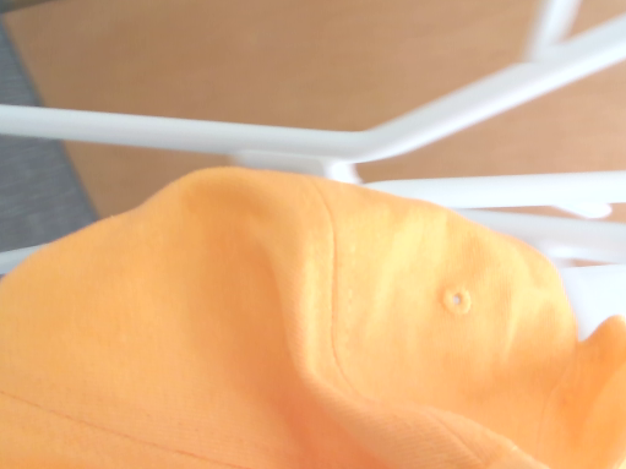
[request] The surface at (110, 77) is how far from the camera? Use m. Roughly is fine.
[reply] ~1.6 meters.
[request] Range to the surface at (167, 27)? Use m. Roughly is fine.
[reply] ~1.5 meters.
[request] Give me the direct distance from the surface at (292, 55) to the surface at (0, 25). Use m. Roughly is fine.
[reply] ~0.7 meters.
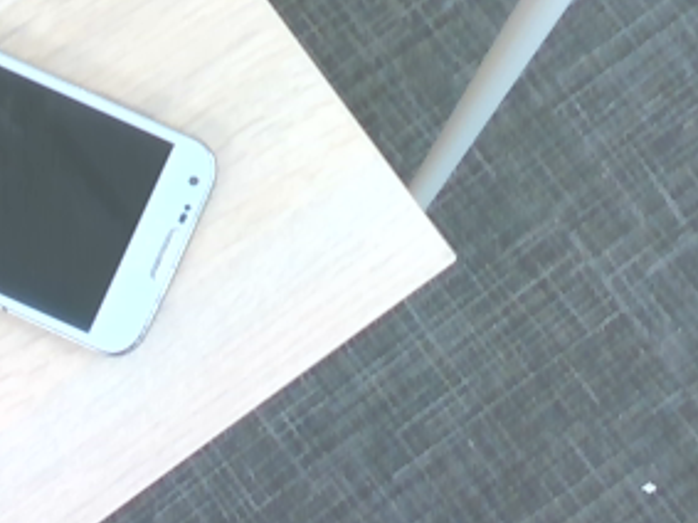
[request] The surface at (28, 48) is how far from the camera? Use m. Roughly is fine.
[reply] ~0.4 meters.
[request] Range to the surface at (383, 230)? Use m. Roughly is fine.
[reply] ~0.4 meters.
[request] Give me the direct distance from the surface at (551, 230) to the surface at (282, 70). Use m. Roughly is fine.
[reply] ~0.8 meters.
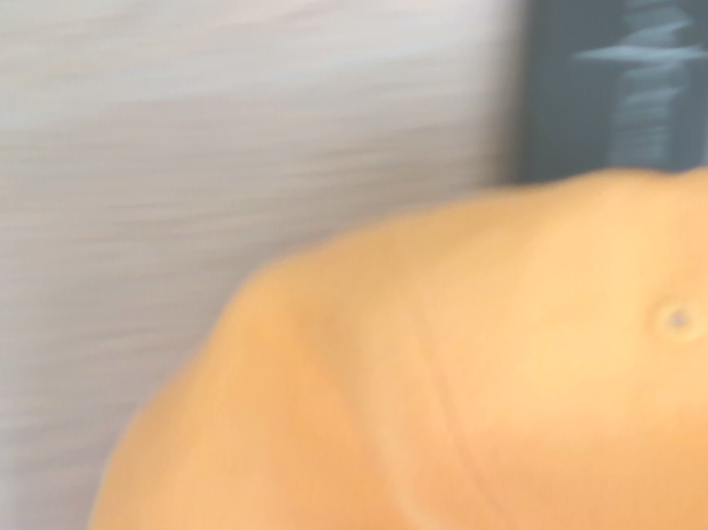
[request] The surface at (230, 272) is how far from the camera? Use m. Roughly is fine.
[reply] ~0.3 meters.
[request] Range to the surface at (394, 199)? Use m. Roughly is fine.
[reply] ~0.3 meters.
